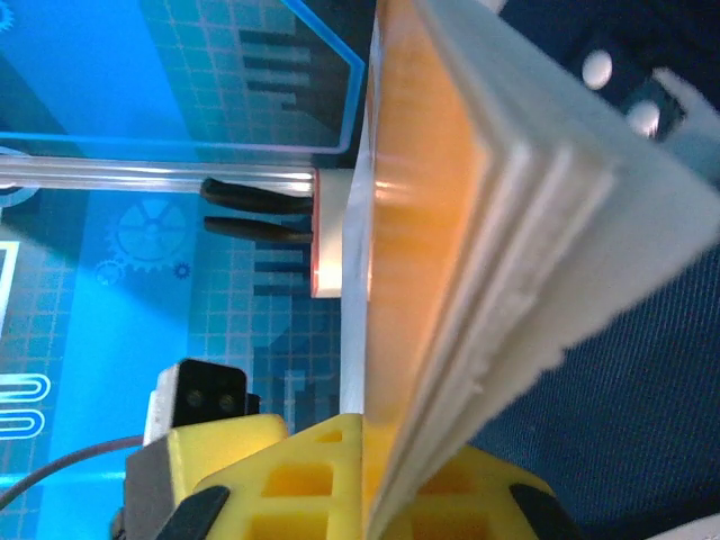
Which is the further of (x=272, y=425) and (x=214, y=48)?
(x=214, y=48)

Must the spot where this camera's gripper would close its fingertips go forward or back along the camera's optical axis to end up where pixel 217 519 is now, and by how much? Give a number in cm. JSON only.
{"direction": "back", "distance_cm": 3.7}

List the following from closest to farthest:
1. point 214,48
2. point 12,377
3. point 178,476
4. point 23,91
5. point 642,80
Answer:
point 178,476 < point 642,80 < point 214,48 < point 23,91 < point 12,377

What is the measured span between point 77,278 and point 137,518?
73.0 cm

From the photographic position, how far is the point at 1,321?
2.316 ft

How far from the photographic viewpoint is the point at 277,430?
0.14 m

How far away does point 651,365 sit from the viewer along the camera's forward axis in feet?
0.60

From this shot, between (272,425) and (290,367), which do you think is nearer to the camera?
(272,425)

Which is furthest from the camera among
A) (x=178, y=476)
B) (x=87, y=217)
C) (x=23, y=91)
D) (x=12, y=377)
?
(x=87, y=217)

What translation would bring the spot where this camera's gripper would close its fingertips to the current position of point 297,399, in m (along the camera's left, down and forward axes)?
(0.107, 0.172, 0.634)

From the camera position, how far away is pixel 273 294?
2.529ft

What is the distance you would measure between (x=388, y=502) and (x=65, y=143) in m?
0.86

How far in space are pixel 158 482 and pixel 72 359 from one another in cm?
70.0

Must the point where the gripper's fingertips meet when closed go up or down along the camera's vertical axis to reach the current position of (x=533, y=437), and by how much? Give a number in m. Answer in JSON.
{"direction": "down", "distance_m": 0.061}

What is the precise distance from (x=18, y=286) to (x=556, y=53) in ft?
2.77

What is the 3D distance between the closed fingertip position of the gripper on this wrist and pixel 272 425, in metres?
0.06

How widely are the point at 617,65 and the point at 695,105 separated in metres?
0.05

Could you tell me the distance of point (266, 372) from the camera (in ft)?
2.41

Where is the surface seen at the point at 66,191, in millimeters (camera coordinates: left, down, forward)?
(525, -147, 776)

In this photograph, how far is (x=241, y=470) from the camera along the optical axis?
0.07 m

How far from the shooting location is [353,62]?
568mm

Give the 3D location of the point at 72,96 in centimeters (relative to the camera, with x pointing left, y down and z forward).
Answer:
(41.1, -25.3, 61.9)

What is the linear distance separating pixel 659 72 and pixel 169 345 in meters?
0.73

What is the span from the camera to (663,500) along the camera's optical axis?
0.583 feet

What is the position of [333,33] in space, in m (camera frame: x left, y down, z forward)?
(0.034, -0.289, 0.523)

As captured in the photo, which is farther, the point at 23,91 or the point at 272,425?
the point at 23,91

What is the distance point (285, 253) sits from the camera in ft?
2.60
